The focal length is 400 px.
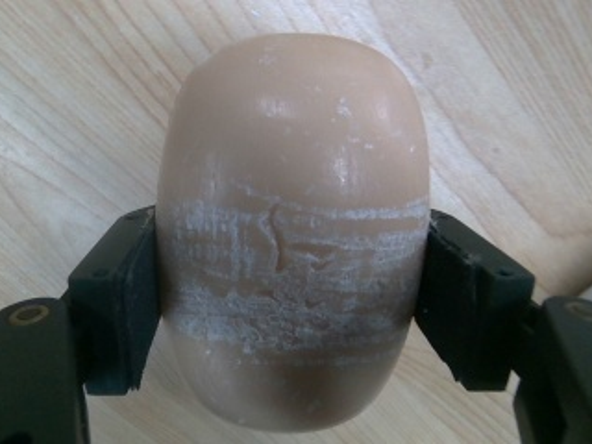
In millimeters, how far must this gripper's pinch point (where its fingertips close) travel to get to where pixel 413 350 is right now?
70

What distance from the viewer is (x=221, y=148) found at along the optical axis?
0.062m

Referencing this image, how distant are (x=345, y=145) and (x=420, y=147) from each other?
0.052 feet

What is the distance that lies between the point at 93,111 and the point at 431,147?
0.331ft

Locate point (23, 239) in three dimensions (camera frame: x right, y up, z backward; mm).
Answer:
(-89, -6, -123)

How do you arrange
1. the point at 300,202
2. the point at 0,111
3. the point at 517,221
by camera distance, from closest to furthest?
1. the point at 300,202
2. the point at 0,111
3. the point at 517,221

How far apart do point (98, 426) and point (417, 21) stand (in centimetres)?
17.8

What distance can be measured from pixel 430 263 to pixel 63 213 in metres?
0.108

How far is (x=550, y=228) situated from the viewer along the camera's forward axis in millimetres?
135

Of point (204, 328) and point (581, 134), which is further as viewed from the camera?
point (581, 134)

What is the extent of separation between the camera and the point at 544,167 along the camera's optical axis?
129 mm

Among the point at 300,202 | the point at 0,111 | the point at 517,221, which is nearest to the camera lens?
the point at 300,202

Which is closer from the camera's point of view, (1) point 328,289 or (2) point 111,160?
(1) point 328,289

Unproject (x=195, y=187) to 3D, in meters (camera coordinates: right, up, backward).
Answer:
(-0.017, 0.006, -0.065)

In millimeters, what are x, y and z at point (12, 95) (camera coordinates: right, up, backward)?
(-83, 37, -110)

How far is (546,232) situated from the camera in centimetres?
13.6

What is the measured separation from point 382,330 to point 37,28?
11.8cm

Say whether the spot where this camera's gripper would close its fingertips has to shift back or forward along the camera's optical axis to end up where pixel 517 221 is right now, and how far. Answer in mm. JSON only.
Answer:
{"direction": "forward", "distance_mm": 21}

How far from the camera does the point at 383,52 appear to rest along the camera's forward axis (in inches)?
4.52

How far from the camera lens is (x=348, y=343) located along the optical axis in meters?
0.072

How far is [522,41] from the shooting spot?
0.384 feet

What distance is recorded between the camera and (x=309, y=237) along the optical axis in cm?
6.3

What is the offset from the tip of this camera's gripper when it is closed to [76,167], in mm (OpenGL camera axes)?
(-66, 23, -5)

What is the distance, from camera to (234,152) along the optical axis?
6.1 cm

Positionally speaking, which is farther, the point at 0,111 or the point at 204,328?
the point at 0,111

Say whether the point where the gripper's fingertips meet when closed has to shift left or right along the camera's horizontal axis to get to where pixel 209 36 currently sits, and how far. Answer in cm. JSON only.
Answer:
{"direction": "left", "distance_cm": 2.3}

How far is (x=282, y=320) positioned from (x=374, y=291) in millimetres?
16
